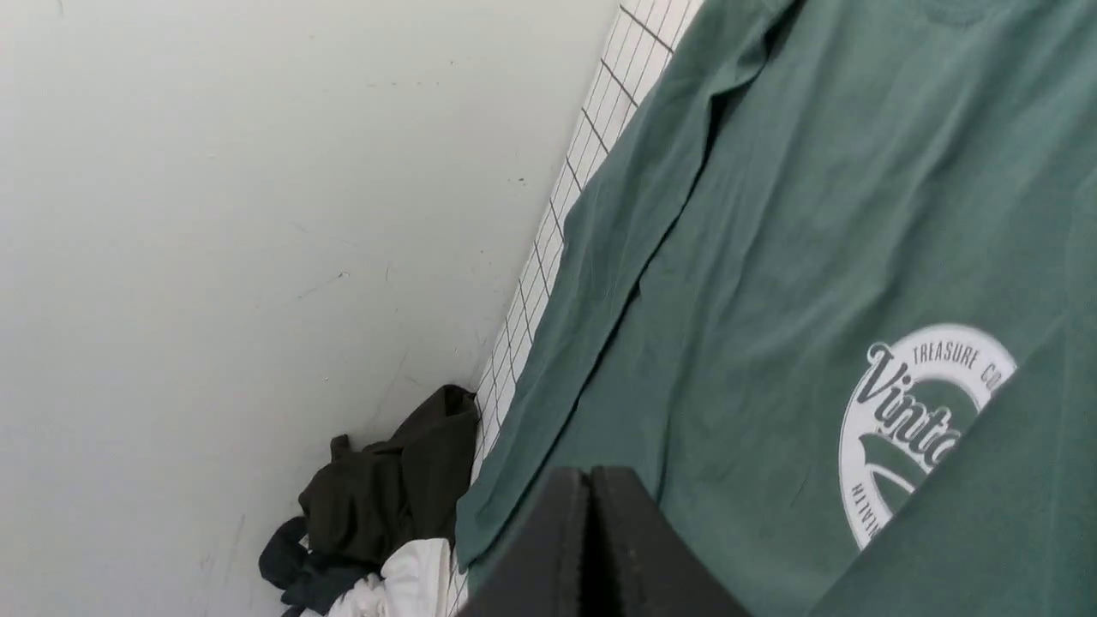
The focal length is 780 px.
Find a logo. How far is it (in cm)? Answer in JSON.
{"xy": [935, 375], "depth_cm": 25.9}
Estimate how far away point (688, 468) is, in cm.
39.3
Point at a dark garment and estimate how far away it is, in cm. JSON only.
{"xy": [379, 498], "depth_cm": 84.6}
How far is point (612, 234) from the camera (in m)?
0.538
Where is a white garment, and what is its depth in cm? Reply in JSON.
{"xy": [409, 594], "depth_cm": 82.0}
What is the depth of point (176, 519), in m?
0.939
